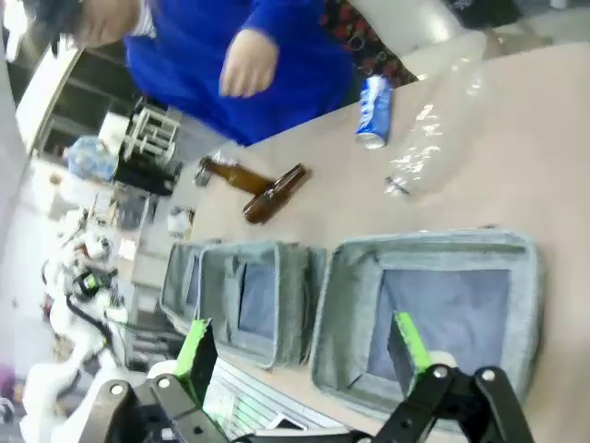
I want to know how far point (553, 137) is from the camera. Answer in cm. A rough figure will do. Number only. 33
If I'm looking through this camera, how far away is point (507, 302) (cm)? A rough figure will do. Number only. 33
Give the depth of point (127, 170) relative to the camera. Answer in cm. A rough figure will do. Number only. 409
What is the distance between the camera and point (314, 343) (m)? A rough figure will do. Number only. 0.45
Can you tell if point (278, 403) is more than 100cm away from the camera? no
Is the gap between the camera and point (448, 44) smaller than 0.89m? no
